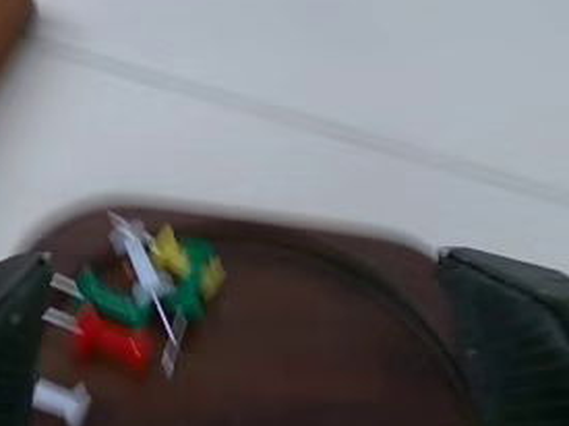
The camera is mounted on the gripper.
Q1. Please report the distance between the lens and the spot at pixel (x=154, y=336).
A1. Approx. 153 mm

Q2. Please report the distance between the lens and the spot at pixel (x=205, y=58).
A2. Approx. 212 mm

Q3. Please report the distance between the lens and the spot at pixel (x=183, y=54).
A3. Approx. 211 mm

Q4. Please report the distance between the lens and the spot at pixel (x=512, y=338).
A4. Approx. 87 mm

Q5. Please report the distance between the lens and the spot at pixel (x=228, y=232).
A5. Approx. 170 mm

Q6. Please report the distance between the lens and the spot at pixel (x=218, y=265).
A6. Approx. 165 mm

